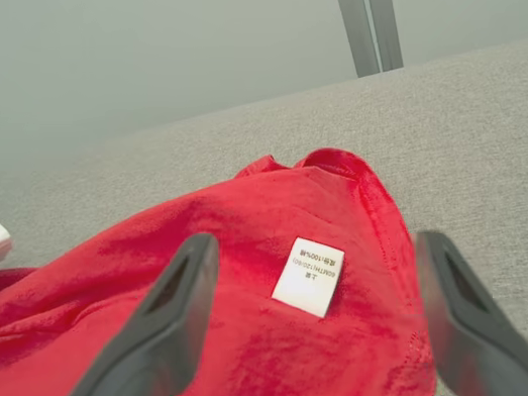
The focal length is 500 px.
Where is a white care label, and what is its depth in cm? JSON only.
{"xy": [310, 276], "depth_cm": 23.1}
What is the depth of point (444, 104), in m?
0.379
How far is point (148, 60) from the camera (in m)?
0.810
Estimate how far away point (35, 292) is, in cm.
26.5
